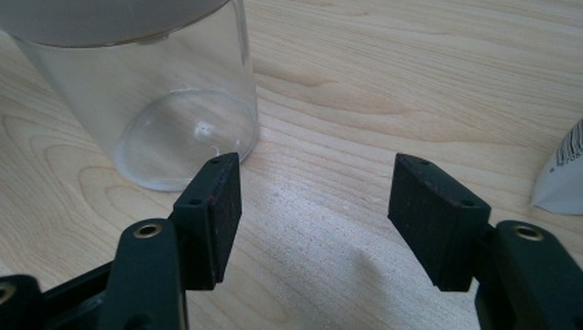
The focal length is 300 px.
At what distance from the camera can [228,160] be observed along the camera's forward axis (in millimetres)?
93

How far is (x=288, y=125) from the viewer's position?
16.6cm

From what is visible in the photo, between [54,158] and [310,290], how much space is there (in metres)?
0.147

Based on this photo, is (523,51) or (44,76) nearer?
(44,76)

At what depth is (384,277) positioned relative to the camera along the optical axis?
11.4 cm

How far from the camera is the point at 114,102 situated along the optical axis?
0.320 feet

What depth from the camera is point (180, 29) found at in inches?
3.41

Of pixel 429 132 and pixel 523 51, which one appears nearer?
pixel 429 132

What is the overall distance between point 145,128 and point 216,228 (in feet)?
0.198

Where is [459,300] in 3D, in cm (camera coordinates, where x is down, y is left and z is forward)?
(5.0, -6.2, 10.8)

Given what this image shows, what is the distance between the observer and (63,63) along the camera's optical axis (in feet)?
0.283

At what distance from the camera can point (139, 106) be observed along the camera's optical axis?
101 mm

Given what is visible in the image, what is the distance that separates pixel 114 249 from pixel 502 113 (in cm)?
20.9

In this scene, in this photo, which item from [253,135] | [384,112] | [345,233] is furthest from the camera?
[384,112]

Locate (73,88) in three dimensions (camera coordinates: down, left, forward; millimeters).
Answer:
(-24, 69, 94)

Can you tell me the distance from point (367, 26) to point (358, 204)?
6.30 inches

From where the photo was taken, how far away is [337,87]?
0.611 feet

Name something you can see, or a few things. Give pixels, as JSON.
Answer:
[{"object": "glass", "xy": [145, 90]}]
